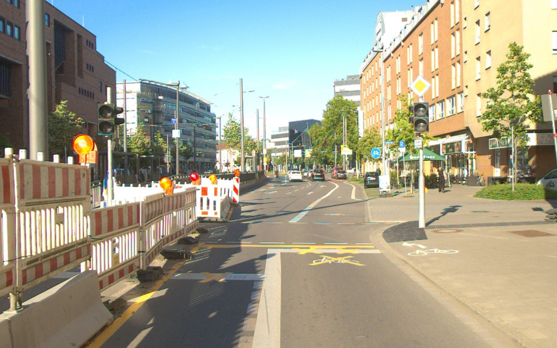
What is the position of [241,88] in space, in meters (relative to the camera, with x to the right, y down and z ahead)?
(-3.57, -7.92, 59.03)

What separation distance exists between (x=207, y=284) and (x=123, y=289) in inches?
43.0

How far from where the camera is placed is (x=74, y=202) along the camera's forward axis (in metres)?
5.94

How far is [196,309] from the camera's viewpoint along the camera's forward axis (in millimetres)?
6818

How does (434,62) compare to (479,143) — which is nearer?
(479,143)

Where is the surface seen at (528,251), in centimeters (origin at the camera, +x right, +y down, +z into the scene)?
(425, 125, 1022)

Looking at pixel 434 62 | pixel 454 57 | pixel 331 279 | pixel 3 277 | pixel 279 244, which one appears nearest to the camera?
pixel 3 277

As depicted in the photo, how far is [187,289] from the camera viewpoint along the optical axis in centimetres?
789

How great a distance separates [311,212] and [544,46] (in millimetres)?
23979

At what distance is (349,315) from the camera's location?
648 centimetres

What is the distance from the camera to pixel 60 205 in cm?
546

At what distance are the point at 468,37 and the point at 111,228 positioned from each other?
4709cm

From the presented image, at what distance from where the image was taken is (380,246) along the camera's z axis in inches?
493

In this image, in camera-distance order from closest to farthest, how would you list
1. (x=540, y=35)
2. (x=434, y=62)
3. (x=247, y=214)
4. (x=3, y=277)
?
(x=3, y=277)
(x=247, y=214)
(x=540, y=35)
(x=434, y=62)

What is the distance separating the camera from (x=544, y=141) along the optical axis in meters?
38.3

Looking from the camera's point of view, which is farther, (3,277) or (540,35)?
(540,35)

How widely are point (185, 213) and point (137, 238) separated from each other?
14.2 feet

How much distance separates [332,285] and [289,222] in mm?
9960

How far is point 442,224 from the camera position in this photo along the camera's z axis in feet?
52.9

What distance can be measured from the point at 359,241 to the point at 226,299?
6.39 metres

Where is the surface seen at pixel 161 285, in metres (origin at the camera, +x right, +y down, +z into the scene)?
(-1.55, 1.41, 8.17)

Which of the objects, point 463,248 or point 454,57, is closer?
point 463,248

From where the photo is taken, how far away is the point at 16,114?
67.5 m
